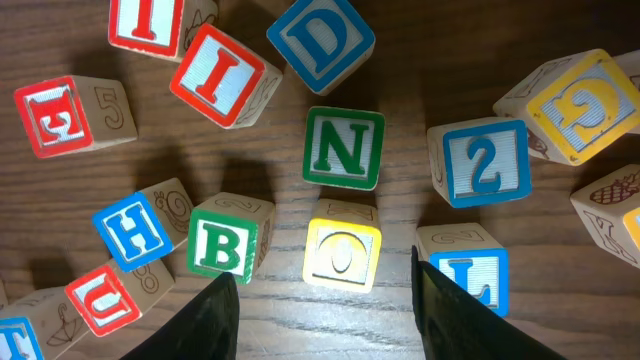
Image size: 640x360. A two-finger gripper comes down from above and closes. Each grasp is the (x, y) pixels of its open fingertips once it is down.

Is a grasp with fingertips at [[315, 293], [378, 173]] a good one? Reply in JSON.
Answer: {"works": false, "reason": "blocked"}

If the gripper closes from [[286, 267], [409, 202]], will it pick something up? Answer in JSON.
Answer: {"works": true}

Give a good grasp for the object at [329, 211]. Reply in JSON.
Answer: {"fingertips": [[290, 228], [400, 240]]}

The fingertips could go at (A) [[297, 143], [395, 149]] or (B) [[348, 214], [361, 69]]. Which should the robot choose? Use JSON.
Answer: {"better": "A", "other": "blocked"}

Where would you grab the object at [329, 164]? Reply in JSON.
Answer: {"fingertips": [[289, 140], [404, 148]]}

